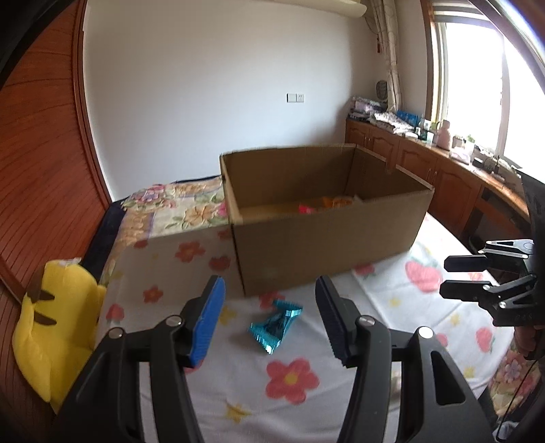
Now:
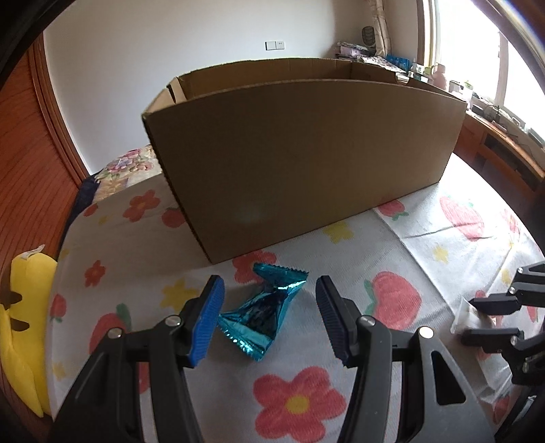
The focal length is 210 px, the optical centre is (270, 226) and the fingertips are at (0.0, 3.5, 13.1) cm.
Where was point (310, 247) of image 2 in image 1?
[305, 292]
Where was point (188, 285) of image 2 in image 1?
[229, 308]
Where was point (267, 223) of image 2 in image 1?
[282, 277]
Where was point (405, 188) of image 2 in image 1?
[377, 257]
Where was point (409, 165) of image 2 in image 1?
[378, 243]
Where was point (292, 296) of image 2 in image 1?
[292, 319]
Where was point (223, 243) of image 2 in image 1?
[256, 286]
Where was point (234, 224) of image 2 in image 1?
[264, 276]
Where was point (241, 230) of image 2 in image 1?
[267, 280]
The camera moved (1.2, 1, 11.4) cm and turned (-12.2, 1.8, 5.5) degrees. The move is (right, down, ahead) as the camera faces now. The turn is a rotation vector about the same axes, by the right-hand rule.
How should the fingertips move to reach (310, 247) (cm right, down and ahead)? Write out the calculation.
In image 1: (305, 292)
Lens distortion: small
Without the rotation = (305, 292) rotated by (12.2, -1.8, -5.5) degrees = (301, 242)
Shift in x = 301 - 310 = -9 px, too small to triangulate
Depth ≈ 16.7 cm
Right of the camera = (x - centre x) · depth / focal length = (310 - 270) · 16.7 / 210 = 3.2 cm
Down from the camera = (y - centre y) · depth / focal length = (247 - 226) · 16.7 / 210 = 1.7 cm
Offset = (right, down, depth) - fingertips = (3.2, 1.7, 16.7) - (0.0, 3.5, 13.1) = (3.2, -1.8, 3.6) cm
If I closed now, would that point be between the fingertips? no
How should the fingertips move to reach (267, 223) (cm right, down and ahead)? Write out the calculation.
In image 1: (282, 277)
Lens distortion: small
Without the rotation = (282, 277) rotated by (12.2, -1.8, -5.5) degrees = (278, 230)
Shift in x = 278 - 267 = 11 px
Pixels from centre = 278 - 270 = 8 px
Depth = (focal length · move right - pixels from centre · move ahead) / shift = (210 · 1.2 - 8 · 11.4) / 11 = (252 - 91.2) / 11 = 160.8 / 11 = 14.6 cm
Right of the camera = (x - centre x) · depth / focal length = (267 - 270) · 14.6 / 210 = -0.2 cm
Down from the camera = (y - centre y) · depth / focal length = (223 - 226) · 14.6 / 210 = -0.2 cm
Offset = (right, down, depth) - fingertips = (-0.2, -0.2, 14.6) - (0.0, 3.5, 13.1) = (-0.2, -3.7, 1.5) cm
If I closed now, would that point be between the fingertips? no
